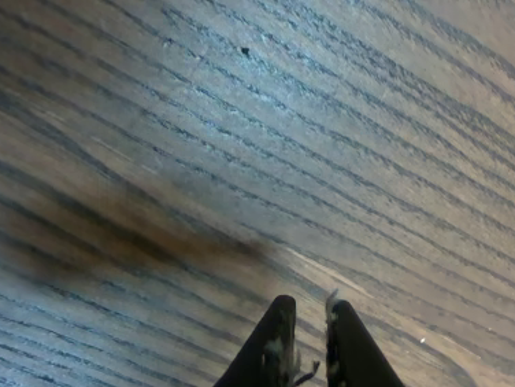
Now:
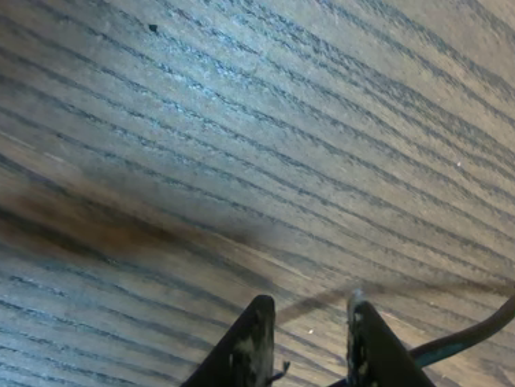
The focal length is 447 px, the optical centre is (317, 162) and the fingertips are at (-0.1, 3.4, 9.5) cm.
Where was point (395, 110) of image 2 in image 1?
[463, 134]
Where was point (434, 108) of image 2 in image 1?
[502, 133]
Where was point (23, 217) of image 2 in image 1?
[118, 224]
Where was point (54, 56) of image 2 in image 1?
[156, 76]
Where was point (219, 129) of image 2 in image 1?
[298, 148]
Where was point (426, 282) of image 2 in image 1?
[485, 307]
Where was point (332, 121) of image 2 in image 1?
[403, 143]
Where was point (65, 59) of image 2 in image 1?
[165, 78]
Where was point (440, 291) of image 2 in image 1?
[498, 317]
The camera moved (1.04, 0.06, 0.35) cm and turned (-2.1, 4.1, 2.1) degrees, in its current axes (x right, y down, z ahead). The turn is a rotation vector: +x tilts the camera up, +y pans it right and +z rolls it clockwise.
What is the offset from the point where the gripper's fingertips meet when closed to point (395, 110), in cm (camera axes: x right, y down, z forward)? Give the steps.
In image 1: (463, 134)
Lens distortion: small
Corrected for the turn = (463, 134) rotated by (2.1, -4.1, -2.1) degrees = (427, 114)
Shift in x = 427 - 395 = 32 px
Pixels from centre = 427 - 317 = 110 px
Depth = (focal length * move right - pixels from centre * move ahead) / shift = (447 * 1.04 - 110 * 0.35) / 32 = (464.88 - 38.5) / 32 = 426.38 / 32 = 13.3 cm
Right of the camera = (x - centre x) * depth / focal length = (395 - 317) * 13.3 / 447 = 2.3 cm
Down from the camera = (y - centre y) * depth / focal length = (110 - 162) * 13.3 / 447 = -1.5 cm
From the fingertips = (right, down, depth) - fingertips = (2.3, -1.5, 13.3) - (-0.1, 3.4, 9.5) = (2.4, -4.9, 3.8) cm
Between the fingers? no
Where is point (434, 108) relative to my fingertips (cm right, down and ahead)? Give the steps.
In image 1: (502, 133)
Lens distortion: small
Corrected for the turn = (502, 133) rotated by (2.1, -4.1, -2.1) degrees = (465, 111)
Shift in x = 465 - 434 = 31 px
Pixels from centre = 465 - 317 = 148 px
Depth = (focal length * move right - pixels from centre * move ahead) / shift = (447 * 1.04 - 148 * 0.35) / 31 = (464.88 - 51.8) / 31 = 413.08 / 31 = 13.3 cm
Right of the camera = (x - centre x) * depth / focal length = (434 - 317) * 13.3 / 447 = 3.5 cm
Down from the camera = (y - centre y) * depth / focal length = (108 - 162) * 13.3 / 447 = -1.6 cm
From the fingertips = (right, down, depth) - fingertips = (3.5, -1.6, 13.3) - (-0.1, 3.4, 9.5) = (3.6, -5.0, 3.8) cm
Between the fingers? no
